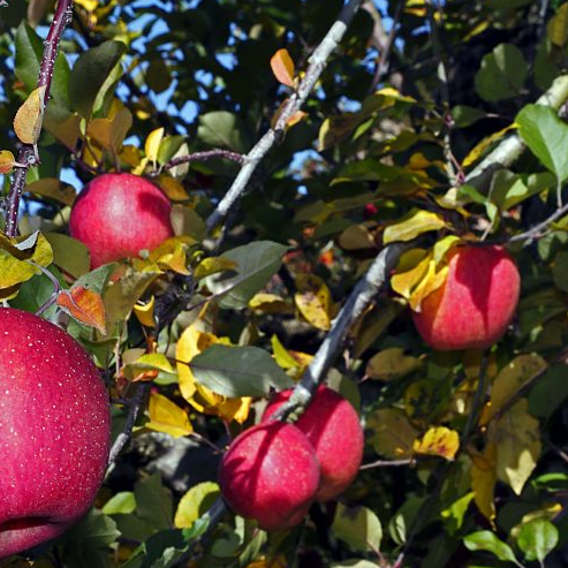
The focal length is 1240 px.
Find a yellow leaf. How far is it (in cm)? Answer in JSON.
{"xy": [516, 445], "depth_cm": 76.5}
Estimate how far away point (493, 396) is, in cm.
77.8
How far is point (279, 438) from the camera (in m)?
0.677
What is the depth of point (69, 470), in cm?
49.9
